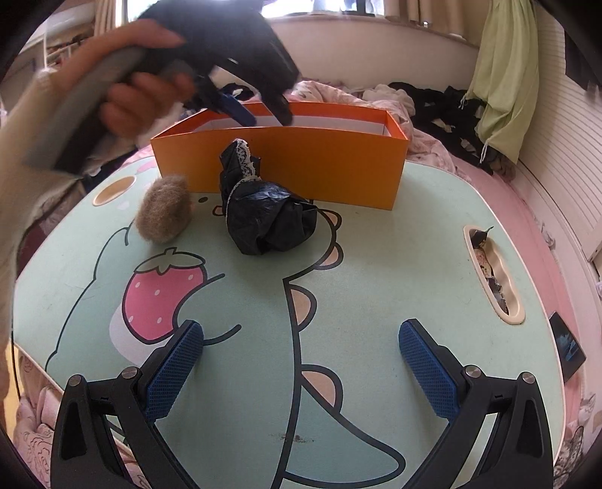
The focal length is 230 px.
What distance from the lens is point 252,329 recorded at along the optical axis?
11.8 centimetres

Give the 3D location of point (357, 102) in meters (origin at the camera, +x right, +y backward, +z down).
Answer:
(0.165, -0.557, -0.445)

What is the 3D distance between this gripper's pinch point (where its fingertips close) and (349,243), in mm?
66

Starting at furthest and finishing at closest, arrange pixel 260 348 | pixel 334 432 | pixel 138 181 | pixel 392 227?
pixel 138 181
pixel 392 227
pixel 260 348
pixel 334 432

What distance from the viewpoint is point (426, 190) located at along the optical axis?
22.2 centimetres

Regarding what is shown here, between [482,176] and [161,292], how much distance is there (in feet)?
3.200

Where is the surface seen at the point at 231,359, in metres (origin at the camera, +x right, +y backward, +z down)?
(-0.036, -0.106, 0.053)

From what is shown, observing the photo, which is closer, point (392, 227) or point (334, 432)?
point (334, 432)

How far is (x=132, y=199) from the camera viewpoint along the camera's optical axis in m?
0.227

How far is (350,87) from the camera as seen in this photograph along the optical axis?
3.331ft

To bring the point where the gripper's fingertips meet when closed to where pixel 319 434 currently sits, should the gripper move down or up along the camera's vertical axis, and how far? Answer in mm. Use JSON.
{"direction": "down", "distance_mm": 42}

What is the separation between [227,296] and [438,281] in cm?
13.8

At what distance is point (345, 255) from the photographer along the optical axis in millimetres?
155

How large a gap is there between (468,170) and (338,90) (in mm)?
545

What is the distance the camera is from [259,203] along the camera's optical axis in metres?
0.136

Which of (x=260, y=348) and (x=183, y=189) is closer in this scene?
(x=260, y=348)

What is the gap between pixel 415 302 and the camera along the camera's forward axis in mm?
127

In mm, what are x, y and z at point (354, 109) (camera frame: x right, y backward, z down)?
(65, -236, -177)

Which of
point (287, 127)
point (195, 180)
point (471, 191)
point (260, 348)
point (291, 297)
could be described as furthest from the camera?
point (471, 191)

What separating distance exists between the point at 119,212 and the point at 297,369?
0.261 m

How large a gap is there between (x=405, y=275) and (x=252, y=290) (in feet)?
0.324

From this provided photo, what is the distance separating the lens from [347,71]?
96.9cm

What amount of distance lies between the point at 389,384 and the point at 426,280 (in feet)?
0.250

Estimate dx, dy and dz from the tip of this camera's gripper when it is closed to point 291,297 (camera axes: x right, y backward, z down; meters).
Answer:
(-0.006, -0.003, -0.012)

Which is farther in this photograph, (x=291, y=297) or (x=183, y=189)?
(x=183, y=189)

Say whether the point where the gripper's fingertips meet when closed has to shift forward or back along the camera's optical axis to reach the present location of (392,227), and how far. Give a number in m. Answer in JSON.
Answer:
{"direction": "forward", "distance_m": 0.047}

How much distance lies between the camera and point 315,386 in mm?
96
